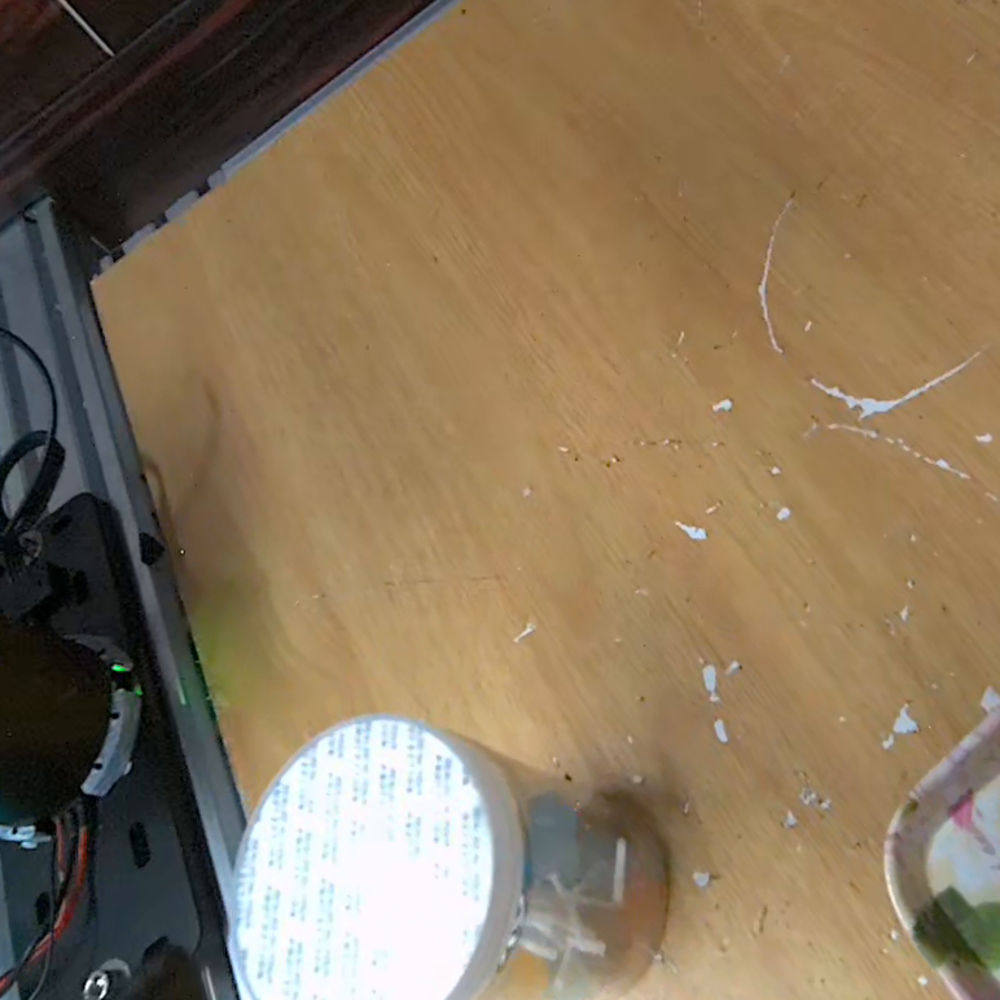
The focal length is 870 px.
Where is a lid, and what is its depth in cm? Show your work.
Location: (382, 847)
Endpoints: (236, 881), (520, 892)
Apparent size = sqrt((520 - 236)^2 + (892 - 881)^2) = 284 px
Real size ≈ 5.5 cm
Distance from the camera = focal length * real size / apparent size = 870 * 5.5 / 284 = 16.8 cm
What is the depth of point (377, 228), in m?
0.40
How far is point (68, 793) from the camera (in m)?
0.30
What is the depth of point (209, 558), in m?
0.36
